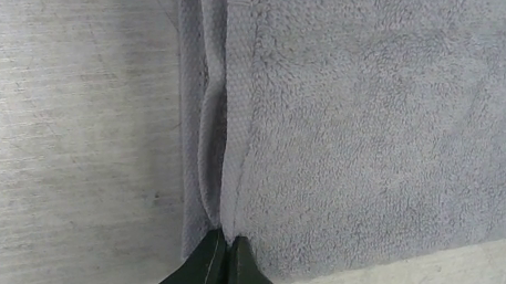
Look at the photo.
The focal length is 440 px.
the grey towel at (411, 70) forward distance from tips along the gripper's pointing direction (millimeters)	50
TCP lateral offset to the grey towel (millimeters; positive means right)	64
